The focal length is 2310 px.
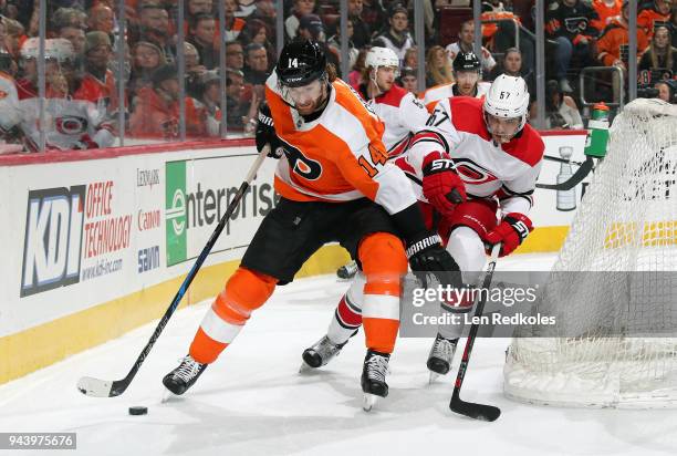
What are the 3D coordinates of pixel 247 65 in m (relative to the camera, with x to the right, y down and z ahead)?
(-0.57, -1.01, 14.41)

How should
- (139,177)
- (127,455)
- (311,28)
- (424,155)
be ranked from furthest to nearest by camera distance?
(311,28)
(139,177)
(424,155)
(127,455)

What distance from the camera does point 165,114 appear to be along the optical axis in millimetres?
12508

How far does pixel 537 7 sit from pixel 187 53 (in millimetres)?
4977

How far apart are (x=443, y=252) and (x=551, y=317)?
65 centimetres

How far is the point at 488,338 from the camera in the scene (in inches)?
395

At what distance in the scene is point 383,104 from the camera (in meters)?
12.3

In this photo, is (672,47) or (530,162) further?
(672,47)

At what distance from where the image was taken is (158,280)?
11187mm

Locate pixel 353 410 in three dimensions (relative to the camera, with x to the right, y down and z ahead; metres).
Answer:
(0.05, 0.59, 7.45)

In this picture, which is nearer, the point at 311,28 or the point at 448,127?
the point at 448,127

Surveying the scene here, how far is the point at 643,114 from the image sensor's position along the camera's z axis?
8156mm

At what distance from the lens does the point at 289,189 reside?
7.75 metres

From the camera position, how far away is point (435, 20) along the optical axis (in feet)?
54.7

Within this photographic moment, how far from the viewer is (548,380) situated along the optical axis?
24.3ft

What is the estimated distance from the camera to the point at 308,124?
723 centimetres

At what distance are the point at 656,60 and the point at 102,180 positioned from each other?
8.83 m

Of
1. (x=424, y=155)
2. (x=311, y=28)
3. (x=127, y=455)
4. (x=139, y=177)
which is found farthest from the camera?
(x=311, y=28)

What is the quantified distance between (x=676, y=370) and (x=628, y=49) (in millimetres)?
10549

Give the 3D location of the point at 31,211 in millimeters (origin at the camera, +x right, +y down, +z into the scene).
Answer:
(-1133, -59, 8523)

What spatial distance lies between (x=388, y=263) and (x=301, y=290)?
19.7 feet

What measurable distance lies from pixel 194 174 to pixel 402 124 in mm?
1133
